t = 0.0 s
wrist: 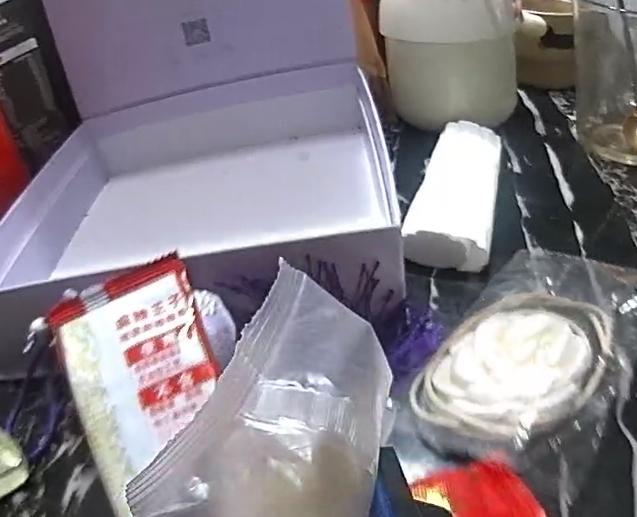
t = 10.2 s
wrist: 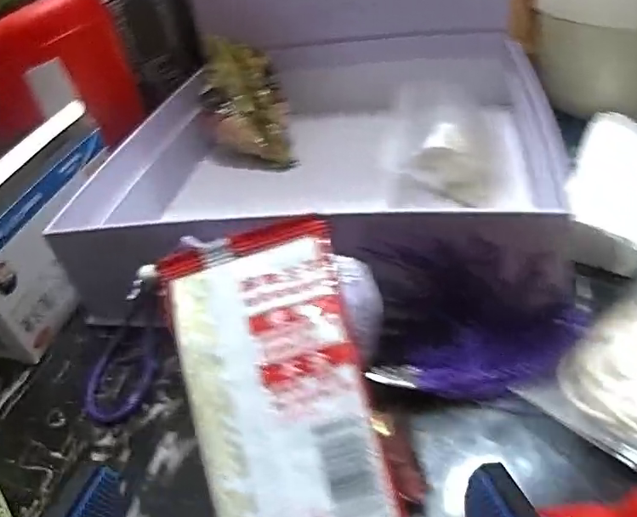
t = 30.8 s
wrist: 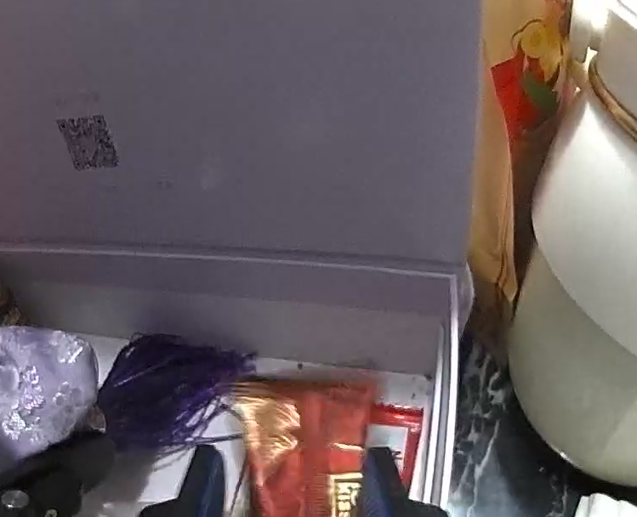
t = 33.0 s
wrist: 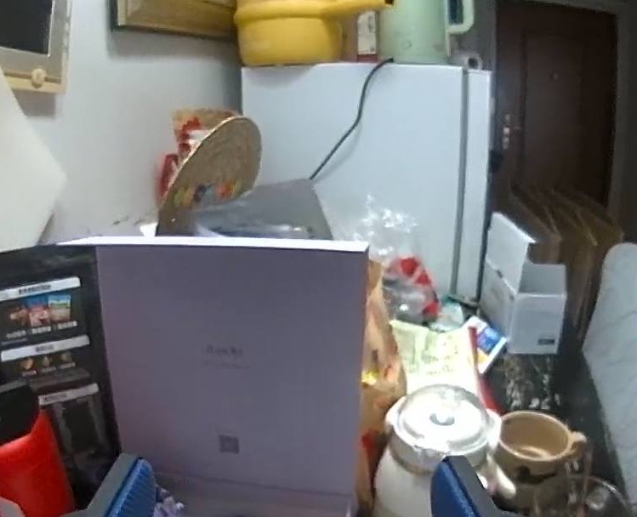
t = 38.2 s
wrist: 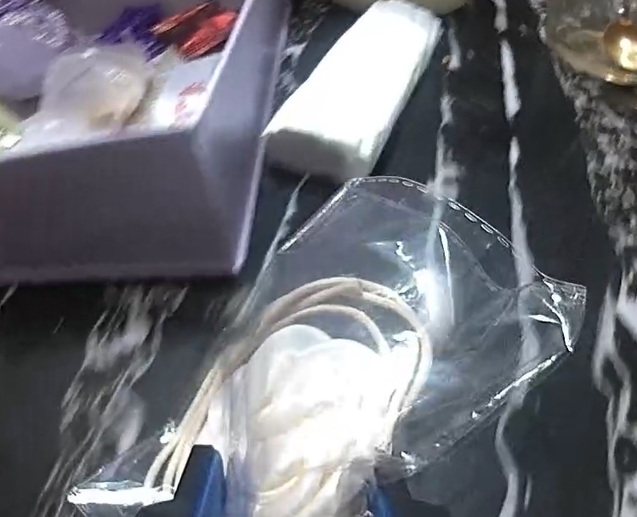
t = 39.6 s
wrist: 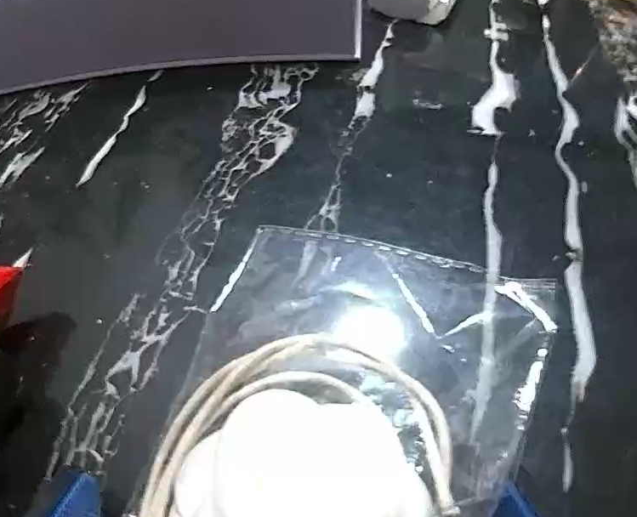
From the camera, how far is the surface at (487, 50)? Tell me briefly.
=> About 231 mm from the camera.
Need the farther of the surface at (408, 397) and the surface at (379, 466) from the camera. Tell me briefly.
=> The surface at (408, 397) sits farther back.
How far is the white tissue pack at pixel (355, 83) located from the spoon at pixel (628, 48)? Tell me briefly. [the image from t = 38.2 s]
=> ~154 mm
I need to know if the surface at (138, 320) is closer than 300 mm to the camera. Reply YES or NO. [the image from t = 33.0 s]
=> NO
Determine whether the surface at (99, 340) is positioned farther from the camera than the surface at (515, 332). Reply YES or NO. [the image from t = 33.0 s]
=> NO
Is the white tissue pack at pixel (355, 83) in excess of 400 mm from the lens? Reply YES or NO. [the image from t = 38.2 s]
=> NO
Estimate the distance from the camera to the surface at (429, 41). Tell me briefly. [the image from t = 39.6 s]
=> The depth is 237 mm.
